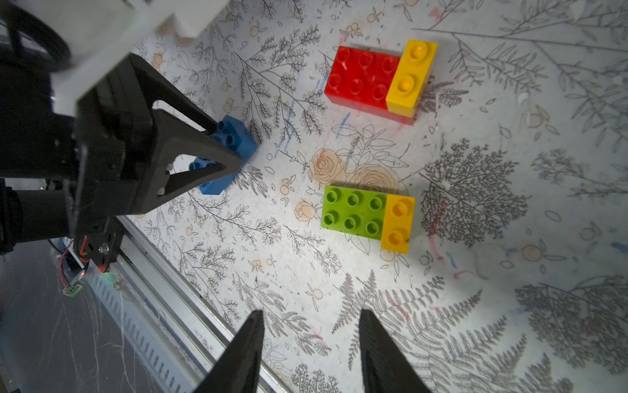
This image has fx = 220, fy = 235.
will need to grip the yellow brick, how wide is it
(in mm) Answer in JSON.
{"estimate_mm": 16}
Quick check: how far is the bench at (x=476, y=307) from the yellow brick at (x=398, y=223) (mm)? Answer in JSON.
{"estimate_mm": 75}
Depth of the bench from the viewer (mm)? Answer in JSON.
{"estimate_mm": 141}
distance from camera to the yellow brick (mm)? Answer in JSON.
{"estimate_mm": 132}
